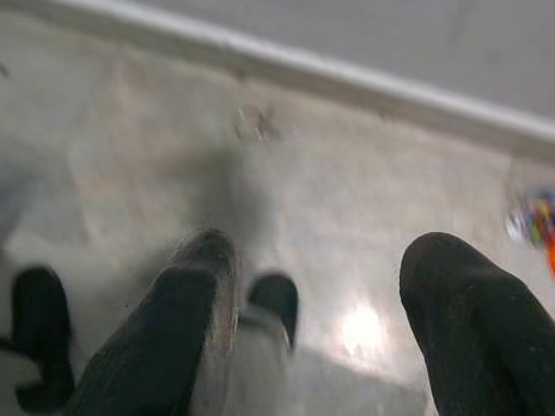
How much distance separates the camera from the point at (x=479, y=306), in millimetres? Around 69 mm.
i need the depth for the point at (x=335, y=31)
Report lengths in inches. 20.3 in.
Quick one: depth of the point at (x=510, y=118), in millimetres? Roughly 572 mm from the viewpoint.
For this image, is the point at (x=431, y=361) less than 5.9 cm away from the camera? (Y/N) N
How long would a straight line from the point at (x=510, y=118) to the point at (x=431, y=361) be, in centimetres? I get 56.1 cm.
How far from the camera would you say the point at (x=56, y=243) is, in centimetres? Approximately 66.1 cm.
